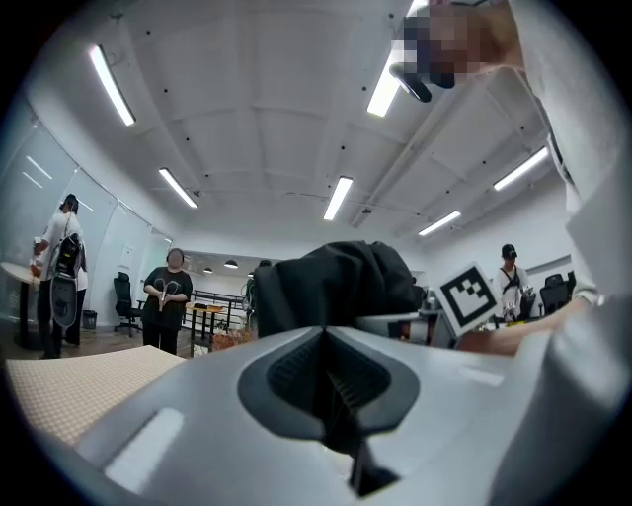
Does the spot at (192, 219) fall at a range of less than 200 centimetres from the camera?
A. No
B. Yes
A
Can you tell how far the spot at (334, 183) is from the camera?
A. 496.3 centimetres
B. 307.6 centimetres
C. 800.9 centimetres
B
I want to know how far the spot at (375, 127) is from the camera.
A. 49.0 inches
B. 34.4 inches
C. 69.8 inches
C
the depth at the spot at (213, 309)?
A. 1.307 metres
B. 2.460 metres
B
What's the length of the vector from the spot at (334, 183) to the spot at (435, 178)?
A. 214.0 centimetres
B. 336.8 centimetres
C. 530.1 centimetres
A
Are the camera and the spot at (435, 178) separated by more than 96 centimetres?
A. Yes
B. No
A
